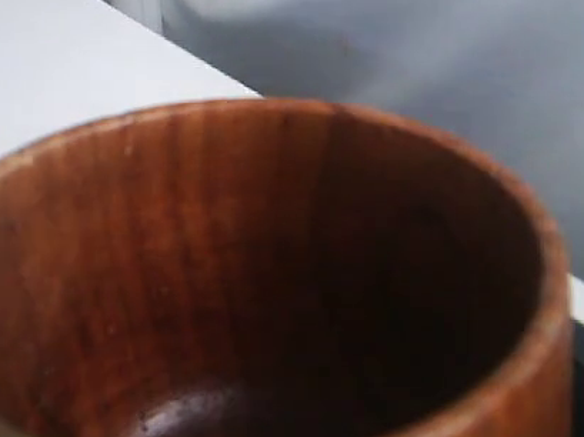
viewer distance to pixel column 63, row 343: 10.8 cm
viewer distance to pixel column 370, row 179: 10.9 cm
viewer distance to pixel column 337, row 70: 75.9 cm
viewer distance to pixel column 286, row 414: 12.6 cm
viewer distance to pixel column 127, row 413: 11.9 cm
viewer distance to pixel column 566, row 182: 65.2 cm
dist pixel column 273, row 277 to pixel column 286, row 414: 2.4 cm
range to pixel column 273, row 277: 12.2 cm
